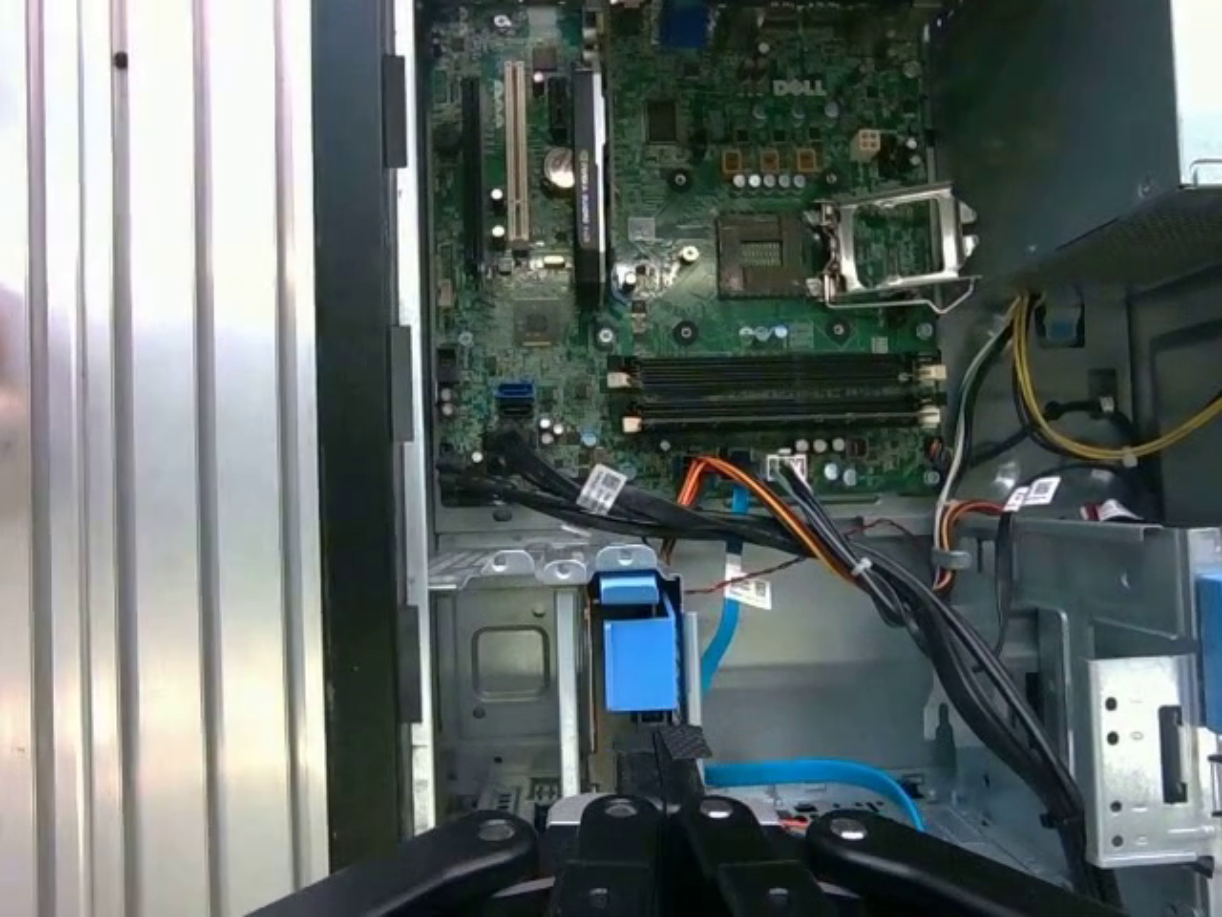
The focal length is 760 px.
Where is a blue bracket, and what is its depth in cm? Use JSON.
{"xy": [638, 644], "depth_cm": 21.9}
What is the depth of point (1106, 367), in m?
0.385
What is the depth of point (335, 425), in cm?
19.8
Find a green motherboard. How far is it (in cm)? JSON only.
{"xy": [634, 157], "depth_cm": 36.7}
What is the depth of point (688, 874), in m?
0.108
